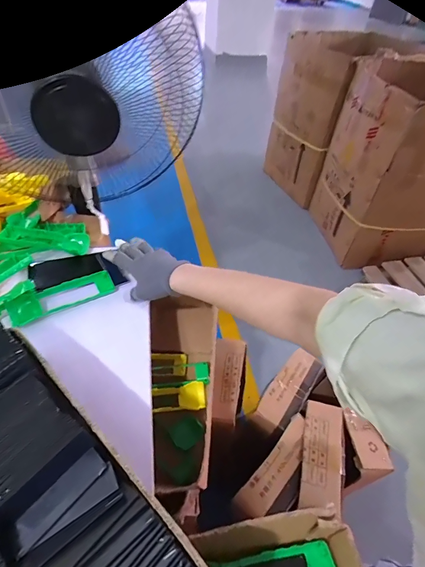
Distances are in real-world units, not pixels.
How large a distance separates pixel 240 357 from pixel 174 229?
3.412 feet

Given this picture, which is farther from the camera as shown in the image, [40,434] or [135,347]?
[135,347]

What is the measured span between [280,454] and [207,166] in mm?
1470

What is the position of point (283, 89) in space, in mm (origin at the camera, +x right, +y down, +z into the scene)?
(323, -881, 1508)

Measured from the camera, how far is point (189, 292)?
0.464m

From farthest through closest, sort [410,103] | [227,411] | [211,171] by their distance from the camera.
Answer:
[211,171], [410,103], [227,411]

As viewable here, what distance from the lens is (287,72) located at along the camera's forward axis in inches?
56.69

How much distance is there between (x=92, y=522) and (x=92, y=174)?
1.985 feet

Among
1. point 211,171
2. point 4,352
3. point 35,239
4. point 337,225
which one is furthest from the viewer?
point 211,171

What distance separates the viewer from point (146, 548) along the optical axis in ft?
0.888

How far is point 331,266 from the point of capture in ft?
4.870

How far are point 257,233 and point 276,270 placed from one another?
8.33 inches

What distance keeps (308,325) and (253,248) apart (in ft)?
4.580

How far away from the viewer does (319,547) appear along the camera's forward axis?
0.376m

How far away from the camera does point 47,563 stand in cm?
26.3

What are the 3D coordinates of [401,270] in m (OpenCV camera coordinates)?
(0.796, -0.056, 1.405)

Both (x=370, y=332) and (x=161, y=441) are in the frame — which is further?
(x=161, y=441)

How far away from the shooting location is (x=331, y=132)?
1.426m

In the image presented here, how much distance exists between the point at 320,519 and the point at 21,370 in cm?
36.0

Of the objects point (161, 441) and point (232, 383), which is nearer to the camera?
point (161, 441)

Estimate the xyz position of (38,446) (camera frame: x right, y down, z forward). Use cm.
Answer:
(-16.5, 15.5, 31.6)

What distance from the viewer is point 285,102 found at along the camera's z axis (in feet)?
5.080

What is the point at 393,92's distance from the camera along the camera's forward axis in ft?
3.334
